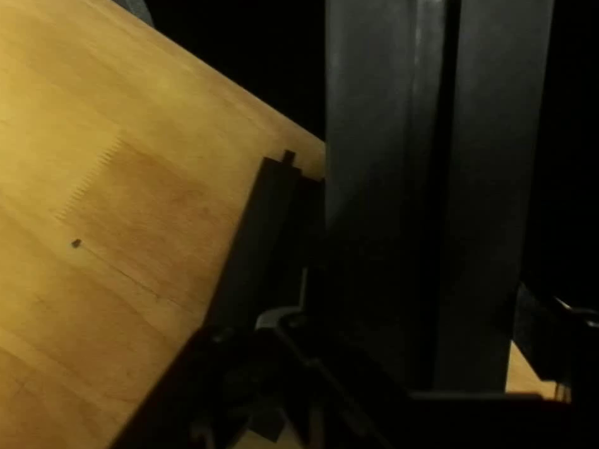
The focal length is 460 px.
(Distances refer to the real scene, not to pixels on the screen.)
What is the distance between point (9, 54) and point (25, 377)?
20.9 cm

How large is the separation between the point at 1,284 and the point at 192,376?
0.846 ft

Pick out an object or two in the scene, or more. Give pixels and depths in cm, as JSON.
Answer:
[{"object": "grooved black bar", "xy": [391, 118], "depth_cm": 13.1}]

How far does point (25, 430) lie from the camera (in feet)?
0.952

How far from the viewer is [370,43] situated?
125mm

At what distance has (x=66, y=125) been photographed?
1.038ft

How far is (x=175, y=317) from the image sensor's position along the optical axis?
0.303m

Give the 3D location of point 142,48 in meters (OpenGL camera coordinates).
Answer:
(-0.107, 0.121, -0.327)

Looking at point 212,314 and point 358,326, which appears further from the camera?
point 212,314

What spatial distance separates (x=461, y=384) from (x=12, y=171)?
29.9 cm

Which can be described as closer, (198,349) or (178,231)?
(198,349)

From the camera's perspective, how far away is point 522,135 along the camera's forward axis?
0.131 metres

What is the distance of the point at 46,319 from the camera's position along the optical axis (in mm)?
299

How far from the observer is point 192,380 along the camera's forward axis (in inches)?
3.87

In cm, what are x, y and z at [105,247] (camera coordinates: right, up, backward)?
(-12.4, -1.5, -30.7)

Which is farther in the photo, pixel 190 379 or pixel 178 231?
pixel 178 231

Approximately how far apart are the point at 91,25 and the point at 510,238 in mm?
313

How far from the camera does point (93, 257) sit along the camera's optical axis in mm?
305
